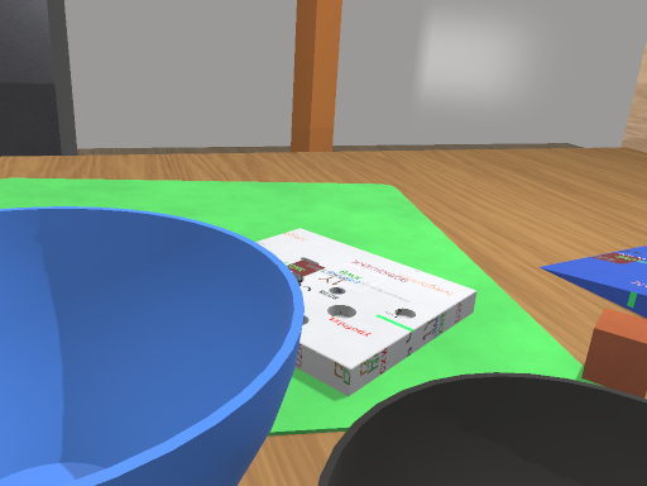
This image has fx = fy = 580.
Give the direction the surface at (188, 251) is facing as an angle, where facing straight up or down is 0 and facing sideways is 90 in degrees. 80 degrees.
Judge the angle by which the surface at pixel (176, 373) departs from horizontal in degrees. 55 degrees.
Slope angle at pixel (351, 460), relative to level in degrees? 79 degrees.
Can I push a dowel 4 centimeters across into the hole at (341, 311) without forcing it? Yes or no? No.
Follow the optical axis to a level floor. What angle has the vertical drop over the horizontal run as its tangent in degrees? 21 degrees.
